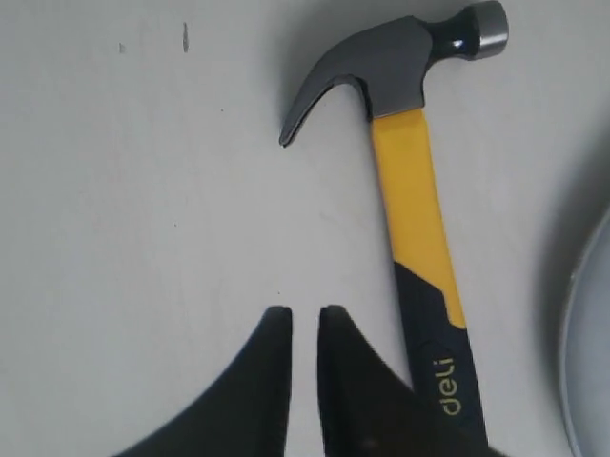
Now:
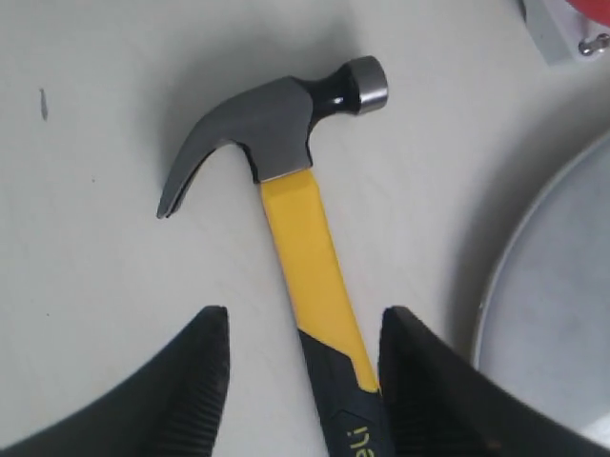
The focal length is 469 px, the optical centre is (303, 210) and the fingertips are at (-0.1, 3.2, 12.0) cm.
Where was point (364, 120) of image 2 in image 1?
[478, 68]
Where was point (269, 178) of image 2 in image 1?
[382, 114]
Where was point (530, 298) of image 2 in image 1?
out of view
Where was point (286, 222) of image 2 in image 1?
[393, 158]
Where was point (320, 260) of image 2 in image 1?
[422, 196]
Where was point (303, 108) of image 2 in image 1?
[422, 47]
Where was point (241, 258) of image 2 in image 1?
[344, 191]
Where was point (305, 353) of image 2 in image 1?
[398, 284]
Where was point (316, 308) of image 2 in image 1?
[413, 243]
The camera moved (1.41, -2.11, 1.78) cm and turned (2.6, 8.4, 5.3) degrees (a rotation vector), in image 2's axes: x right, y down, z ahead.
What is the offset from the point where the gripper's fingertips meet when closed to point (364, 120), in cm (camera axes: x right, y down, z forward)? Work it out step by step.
In image 1: (478, 68)
Lens distortion: small
Without the rotation = (478, 68) rotated by (-2.6, -8.4, -5.3) degrees = (390, 84)
Disparity in y = 84 - 120 = -36 px
Pixels from centre = 84 - 210 = -126 px
Depth = (focal length * move down - pixels from centre * move ahead) / disparity = (469 * (-2.11) - (-126) * 1.78) / (-36) = (-989.59 - (-224.28)) / (-36) = -765.31 / (-36) = 21.3 cm
Right of the camera = (x - centre x) * depth / focal length = (364 - 303) * 21.3 / 469 = 2.8 cm
Down from the camera = (y - centre y) * depth / focal length = (120 - 210) * 21.3 / 469 = -4.1 cm
Offset = (right, down, depth) - fingertips = (2.8, -4.1, 21.3) - (-0.1, 3.2, 12.0) = (2.9, -7.3, 9.3) cm
Between the fingers? no
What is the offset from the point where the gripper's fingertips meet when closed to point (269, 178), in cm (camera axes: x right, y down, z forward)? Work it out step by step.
In image 1: (382, 114)
Lens distortion: small
Without the rotation = (382, 114) rotated by (-2.6, -8.4, -5.3) degrees = (304, 133)
Disparity in y = 133 - 178 = -45 px
Pixels from centre = 133 - 210 = -77 px
Depth = (focal length * move down - pixels from centre * move ahead) / disparity = (469 * (-2.11) - (-77) * 1.78) / (-45) = (-989.59 - (-137.06)) / (-45) = -852.53 / (-45) = 18.9 cm
Right of the camera = (x - centre x) * depth / focal length = (269 - 303) * 18.9 / 469 = -1.4 cm
Down from the camera = (y - centre y) * depth / focal length = (178 - 210) * 18.9 / 469 = -1.3 cm
Offset = (right, down, depth) - fingertips = (-1.4, -1.3, 18.9) - (-0.1, 3.2, 12.0) = (-1.3, -4.5, 6.9) cm
Between the fingers? no
